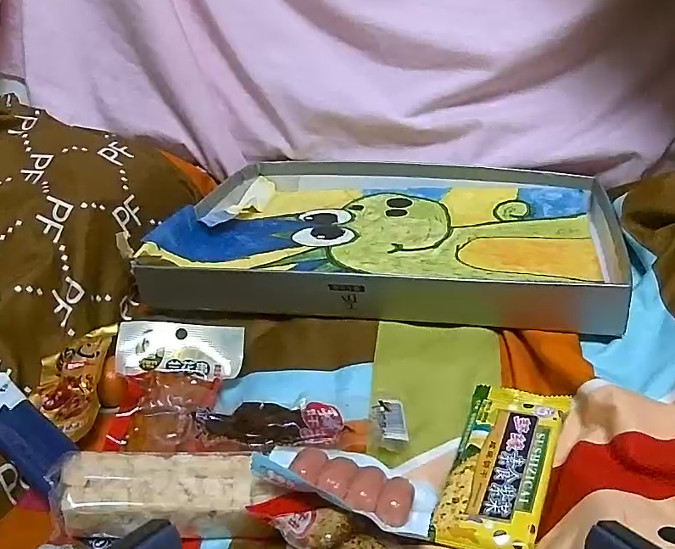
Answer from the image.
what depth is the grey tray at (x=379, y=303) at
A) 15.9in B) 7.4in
A) 15.9in
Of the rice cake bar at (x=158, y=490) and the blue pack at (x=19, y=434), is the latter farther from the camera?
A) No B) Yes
B) Yes
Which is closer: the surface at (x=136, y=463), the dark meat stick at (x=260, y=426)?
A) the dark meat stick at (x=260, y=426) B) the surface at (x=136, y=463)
B) the surface at (x=136, y=463)
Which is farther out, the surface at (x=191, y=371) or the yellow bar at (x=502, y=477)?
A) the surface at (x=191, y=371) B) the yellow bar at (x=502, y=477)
A) the surface at (x=191, y=371)
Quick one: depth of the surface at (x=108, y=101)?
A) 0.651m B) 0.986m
A) 0.651m
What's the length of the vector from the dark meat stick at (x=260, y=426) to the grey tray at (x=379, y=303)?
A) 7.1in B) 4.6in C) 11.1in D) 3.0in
B) 4.6in
